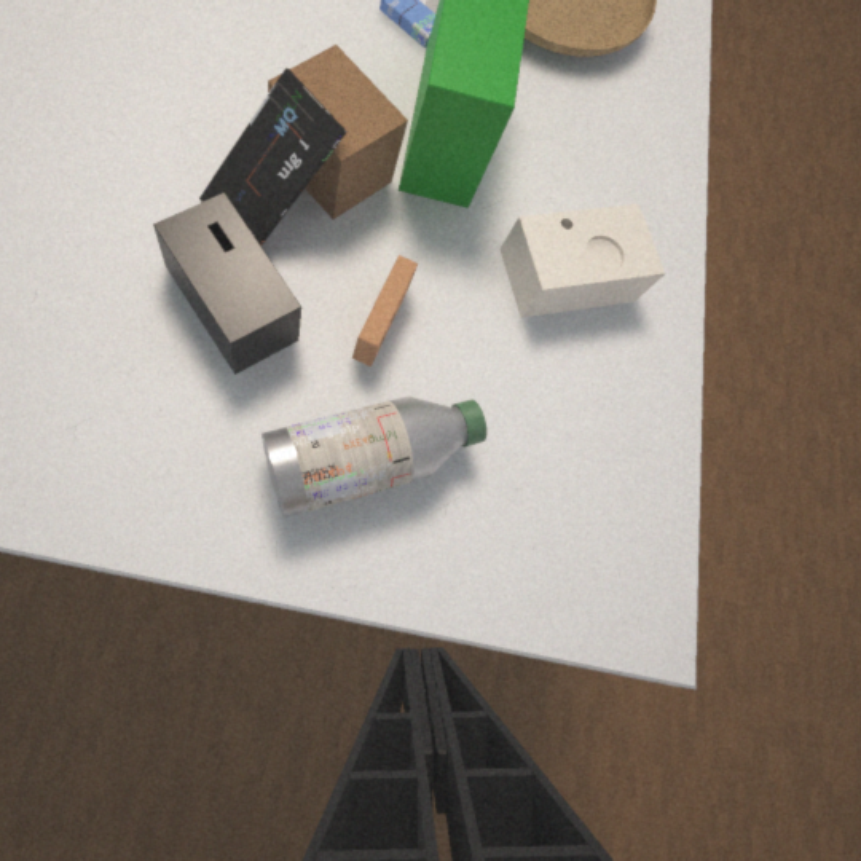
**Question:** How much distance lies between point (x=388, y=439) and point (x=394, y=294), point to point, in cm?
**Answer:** 11.2

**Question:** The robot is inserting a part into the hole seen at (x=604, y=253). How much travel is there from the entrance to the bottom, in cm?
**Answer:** 0.4

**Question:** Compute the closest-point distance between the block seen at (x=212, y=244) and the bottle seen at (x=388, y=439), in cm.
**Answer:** 5.5

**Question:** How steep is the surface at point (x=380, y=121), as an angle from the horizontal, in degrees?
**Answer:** 0

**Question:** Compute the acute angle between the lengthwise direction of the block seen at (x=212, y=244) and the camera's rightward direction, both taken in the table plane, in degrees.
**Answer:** 55

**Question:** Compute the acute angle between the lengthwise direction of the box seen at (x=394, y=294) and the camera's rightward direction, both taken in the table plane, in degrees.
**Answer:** 68

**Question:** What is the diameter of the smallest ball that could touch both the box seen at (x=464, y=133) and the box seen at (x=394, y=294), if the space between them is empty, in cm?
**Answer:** 8.0

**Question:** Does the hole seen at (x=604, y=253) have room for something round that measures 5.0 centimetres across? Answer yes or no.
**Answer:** no

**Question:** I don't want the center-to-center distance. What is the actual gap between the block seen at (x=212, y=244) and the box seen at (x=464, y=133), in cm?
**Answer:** 13.6

